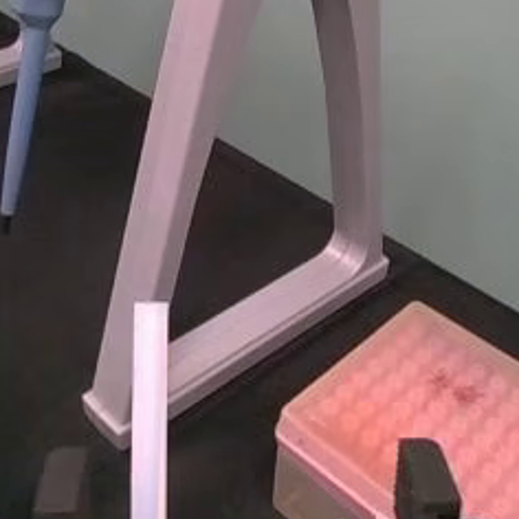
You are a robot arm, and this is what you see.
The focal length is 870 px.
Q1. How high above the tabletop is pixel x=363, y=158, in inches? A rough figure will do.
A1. Approximately 3 inches.

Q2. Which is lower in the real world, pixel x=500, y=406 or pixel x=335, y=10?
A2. Pixel x=500, y=406.

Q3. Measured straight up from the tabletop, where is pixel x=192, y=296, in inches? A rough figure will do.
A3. Approximately 0 inches.

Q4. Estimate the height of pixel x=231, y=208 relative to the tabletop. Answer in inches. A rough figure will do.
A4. Approximately 0 inches.

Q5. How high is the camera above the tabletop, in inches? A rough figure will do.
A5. Approximately 11 inches.

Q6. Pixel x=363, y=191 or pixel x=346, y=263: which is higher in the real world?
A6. Pixel x=363, y=191.

